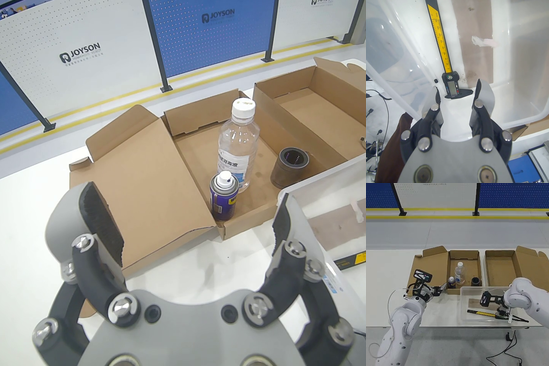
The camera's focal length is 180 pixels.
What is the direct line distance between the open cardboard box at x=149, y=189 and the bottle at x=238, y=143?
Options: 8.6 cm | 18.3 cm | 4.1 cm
18.3 cm
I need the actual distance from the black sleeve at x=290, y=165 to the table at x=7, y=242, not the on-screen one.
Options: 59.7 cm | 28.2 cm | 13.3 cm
59.7 cm
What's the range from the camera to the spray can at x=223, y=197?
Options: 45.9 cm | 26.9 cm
26.9 cm
